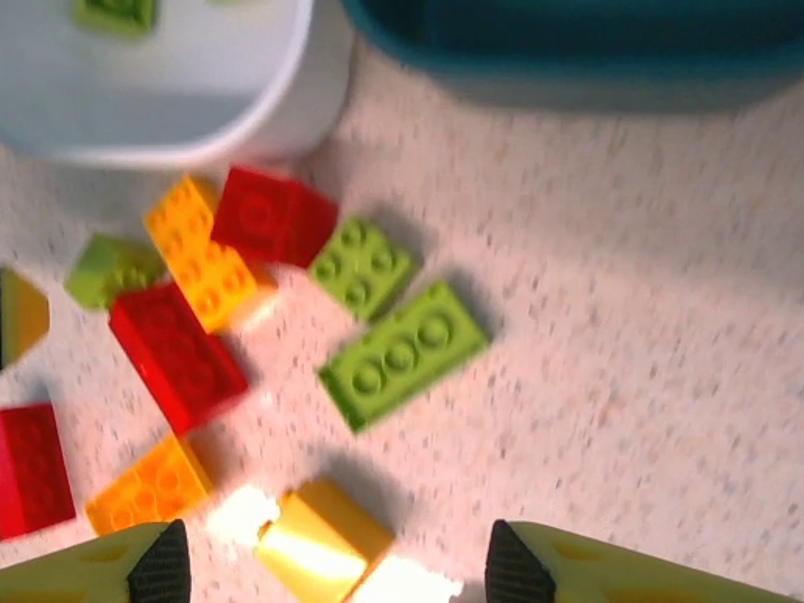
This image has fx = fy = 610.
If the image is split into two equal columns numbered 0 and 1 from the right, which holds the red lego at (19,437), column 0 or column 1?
column 1
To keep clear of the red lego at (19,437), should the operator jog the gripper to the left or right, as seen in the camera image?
right
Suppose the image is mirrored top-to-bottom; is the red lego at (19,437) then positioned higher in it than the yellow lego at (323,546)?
no
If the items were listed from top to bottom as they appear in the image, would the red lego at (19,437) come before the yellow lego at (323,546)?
yes
